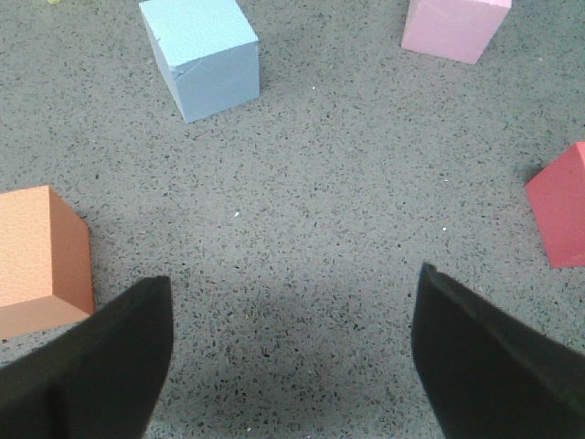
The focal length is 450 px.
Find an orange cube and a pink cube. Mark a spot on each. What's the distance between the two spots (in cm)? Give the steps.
Orange cube: pixel (46, 262), depth: about 22.0 cm
Pink cube: pixel (453, 29), depth: about 34.6 cm
Offset in the image plane: about 29.2 cm
Depth offset = 34.6 - 22.0 = 12.6 cm
Straight-line distance = sqrt(offset in the image plane^2 + depth offset^2) = sqrt(29.2^2 + 12.6^2) = 31.8 cm
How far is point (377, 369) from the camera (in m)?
0.266
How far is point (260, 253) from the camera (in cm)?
29.2
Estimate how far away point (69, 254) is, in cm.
24.6
